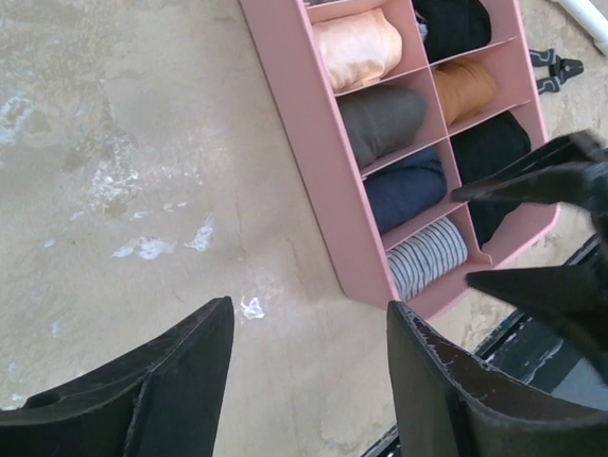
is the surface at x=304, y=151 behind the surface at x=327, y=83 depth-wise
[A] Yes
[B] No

A

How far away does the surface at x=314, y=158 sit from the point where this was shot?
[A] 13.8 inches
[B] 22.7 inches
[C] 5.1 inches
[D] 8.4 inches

A

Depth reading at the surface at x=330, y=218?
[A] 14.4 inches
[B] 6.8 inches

A

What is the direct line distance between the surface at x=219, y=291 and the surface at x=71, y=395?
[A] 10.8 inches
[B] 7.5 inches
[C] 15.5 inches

A

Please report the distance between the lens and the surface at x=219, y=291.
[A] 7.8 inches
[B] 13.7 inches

B

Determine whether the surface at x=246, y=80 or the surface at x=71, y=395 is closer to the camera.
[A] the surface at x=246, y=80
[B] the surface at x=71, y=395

B

